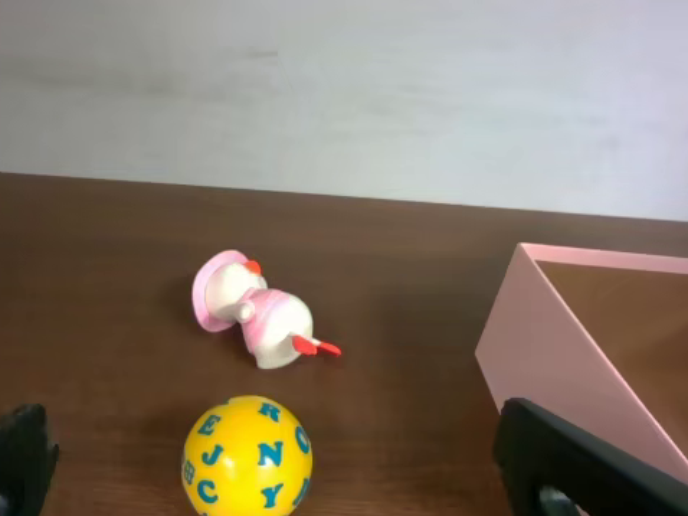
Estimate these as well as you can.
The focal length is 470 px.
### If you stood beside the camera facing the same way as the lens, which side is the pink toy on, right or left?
left

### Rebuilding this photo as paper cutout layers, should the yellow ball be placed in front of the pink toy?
yes

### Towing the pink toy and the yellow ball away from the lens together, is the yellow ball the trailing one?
yes

